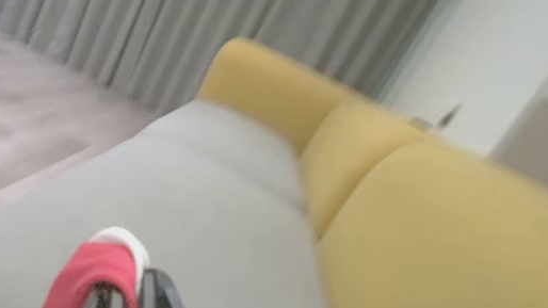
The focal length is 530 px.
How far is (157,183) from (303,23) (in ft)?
8.919

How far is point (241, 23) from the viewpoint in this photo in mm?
3568

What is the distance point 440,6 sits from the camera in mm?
3423

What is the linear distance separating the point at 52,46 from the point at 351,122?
2368mm

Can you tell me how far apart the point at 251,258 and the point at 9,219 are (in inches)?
17.13

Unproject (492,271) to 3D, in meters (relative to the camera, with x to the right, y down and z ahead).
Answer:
(0.263, 0.149, 0.725)

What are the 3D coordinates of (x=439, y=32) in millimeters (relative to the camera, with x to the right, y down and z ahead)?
(798, -591, 3112)

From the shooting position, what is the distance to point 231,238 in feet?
3.153

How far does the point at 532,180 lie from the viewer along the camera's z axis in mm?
1467

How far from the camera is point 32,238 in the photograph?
1.991ft

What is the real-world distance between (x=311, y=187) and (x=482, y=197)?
1.005 meters

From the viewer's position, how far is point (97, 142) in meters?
2.346

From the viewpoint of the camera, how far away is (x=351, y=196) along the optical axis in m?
1.512

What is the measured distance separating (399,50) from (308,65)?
0.526 meters

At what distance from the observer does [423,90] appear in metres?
2.783

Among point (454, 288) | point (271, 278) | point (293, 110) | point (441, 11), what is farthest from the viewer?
point (441, 11)

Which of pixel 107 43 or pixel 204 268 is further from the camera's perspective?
pixel 107 43

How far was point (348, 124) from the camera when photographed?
2095 mm

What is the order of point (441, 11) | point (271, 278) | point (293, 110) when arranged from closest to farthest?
point (271, 278) < point (293, 110) < point (441, 11)

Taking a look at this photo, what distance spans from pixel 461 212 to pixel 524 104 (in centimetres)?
92.3

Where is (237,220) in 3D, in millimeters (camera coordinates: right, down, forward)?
(-71, 132, 1079)

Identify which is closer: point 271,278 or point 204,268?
point 204,268

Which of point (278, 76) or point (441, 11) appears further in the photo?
point (441, 11)
